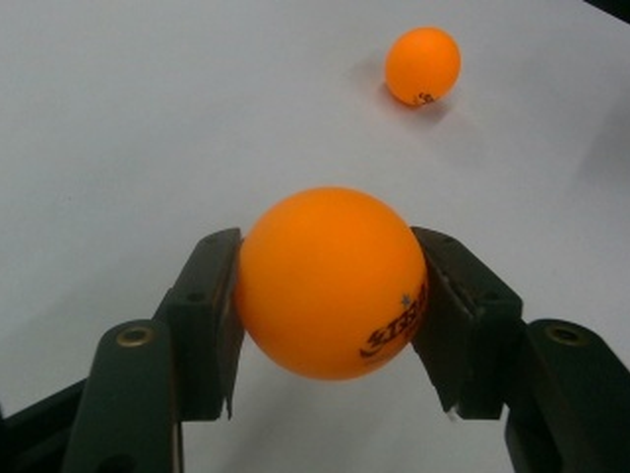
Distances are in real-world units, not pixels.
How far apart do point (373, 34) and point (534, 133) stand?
118mm

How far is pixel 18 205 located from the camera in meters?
0.16

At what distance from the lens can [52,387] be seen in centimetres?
12.8

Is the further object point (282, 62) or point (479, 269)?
point (282, 62)

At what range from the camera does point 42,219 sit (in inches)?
6.15

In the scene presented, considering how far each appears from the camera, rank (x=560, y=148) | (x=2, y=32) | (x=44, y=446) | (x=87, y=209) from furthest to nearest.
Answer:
(x=560, y=148) > (x=2, y=32) > (x=87, y=209) > (x=44, y=446)

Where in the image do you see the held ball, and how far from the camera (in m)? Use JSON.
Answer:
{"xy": [329, 284], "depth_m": 0.066}

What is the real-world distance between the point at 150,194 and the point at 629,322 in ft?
0.73

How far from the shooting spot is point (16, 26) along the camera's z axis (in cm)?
20.7

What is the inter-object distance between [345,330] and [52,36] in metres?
0.23

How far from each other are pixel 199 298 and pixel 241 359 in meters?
0.09

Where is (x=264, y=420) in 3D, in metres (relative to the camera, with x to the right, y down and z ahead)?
(-0.017, 0.061, 0.141)

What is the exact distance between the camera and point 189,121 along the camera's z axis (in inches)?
7.95

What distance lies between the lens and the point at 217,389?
0.226 feet

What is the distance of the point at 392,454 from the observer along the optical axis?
14.6 cm

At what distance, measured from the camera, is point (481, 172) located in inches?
9.22

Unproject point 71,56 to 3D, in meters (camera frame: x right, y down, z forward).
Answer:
(-0.123, -0.091, 0.205)

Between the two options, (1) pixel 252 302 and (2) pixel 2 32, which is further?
(2) pixel 2 32
